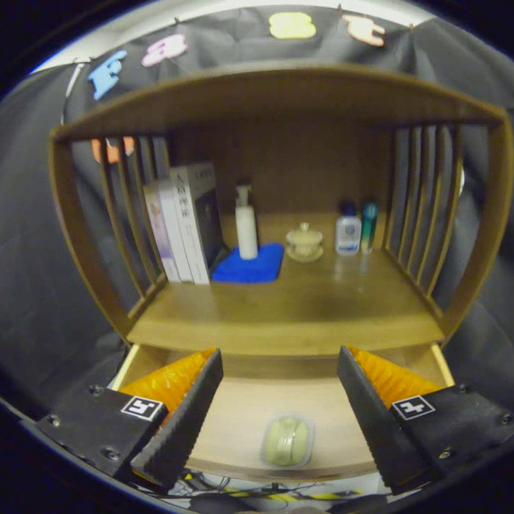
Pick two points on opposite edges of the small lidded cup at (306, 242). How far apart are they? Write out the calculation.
True size ≈ 7.9 cm
Opposite edges: (285, 242), (322, 242)
Size in pixels = 322 - 285 = 37 px
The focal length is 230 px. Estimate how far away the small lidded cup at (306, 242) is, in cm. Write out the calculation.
Distance = focal length · true size / size in pixels = 230 · 7.9 / 37 = 49.1 cm
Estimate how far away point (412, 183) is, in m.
0.392
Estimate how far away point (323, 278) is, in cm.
44.8
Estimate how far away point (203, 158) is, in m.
0.459
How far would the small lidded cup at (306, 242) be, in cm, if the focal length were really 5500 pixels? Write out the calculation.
Distance = focal length · true size / size in pixels = 5500 · 7.9 / 37 = 1174.3 cm
